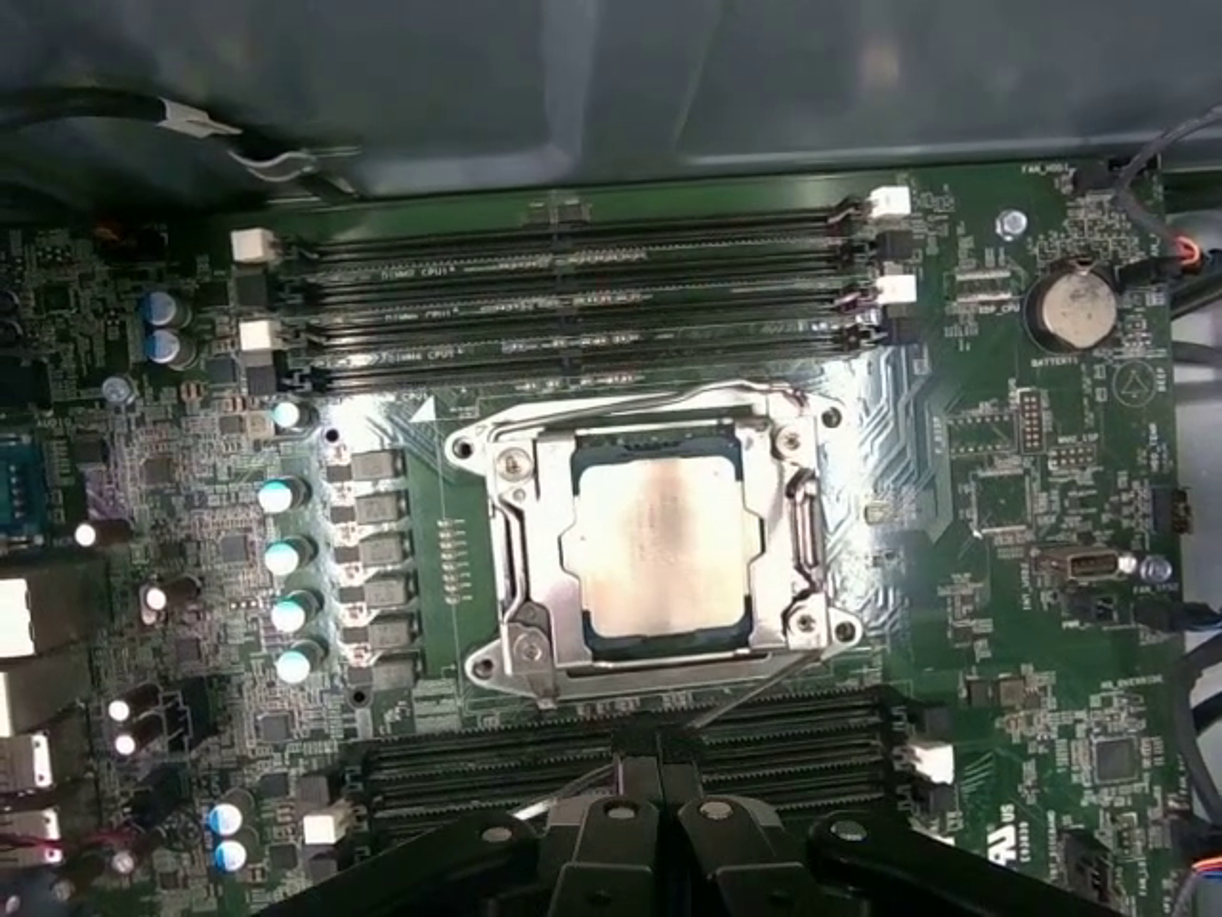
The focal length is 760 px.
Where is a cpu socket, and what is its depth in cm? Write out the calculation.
Location: (655, 516)
Endpoints: (497, 558), (819, 524)
Size in the image = sqrt((819 - 497)**2 + (558 - 524)**2) = 324 px
Actual size ~ 8.3 cm
Distance = focal length * actual size / size in the image = 760 * 8.3 / 324 = 19.5 cm
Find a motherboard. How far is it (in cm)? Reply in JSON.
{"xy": [396, 497], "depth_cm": 18.6}
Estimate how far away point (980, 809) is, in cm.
20.6
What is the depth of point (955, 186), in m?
0.198
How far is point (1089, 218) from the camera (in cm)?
20.1
